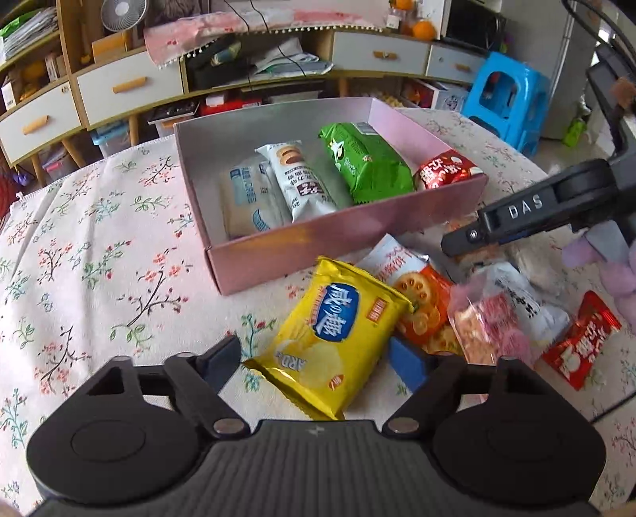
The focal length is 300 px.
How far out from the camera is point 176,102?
85.1 centimetres

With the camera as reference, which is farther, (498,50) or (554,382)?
(498,50)

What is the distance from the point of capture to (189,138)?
26.9 centimetres

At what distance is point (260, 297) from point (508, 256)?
0.650 feet

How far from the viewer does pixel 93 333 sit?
160 millimetres

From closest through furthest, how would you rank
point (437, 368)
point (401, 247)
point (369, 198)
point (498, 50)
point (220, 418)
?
point (220, 418) < point (437, 368) < point (401, 247) < point (369, 198) < point (498, 50)

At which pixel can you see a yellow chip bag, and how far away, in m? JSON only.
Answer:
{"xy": [338, 342], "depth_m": 0.138}

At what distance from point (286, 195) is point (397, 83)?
5.082ft

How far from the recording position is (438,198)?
218mm

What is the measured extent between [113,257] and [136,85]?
0.879 meters

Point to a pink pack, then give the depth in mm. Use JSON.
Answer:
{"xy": [493, 330], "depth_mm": 143}

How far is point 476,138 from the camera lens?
398 millimetres

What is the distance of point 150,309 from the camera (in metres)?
0.177

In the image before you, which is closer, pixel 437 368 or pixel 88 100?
pixel 437 368

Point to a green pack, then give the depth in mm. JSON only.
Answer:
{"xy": [366, 166], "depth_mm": 225}

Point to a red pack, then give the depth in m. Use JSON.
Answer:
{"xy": [441, 170], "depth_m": 0.235}

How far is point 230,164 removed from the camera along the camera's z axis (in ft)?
0.926

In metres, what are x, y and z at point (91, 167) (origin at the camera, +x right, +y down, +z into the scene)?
(-0.291, -0.134, 0.287)

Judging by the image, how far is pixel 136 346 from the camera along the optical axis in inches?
6.27

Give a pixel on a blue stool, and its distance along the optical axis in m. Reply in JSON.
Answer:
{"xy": [505, 99], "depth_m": 1.177}

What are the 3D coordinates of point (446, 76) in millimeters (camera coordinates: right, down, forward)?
(639, -937, 1107)

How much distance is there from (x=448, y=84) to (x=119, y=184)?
1.512 meters

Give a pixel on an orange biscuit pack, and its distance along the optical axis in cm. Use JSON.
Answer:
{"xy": [421, 302], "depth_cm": 17.1}
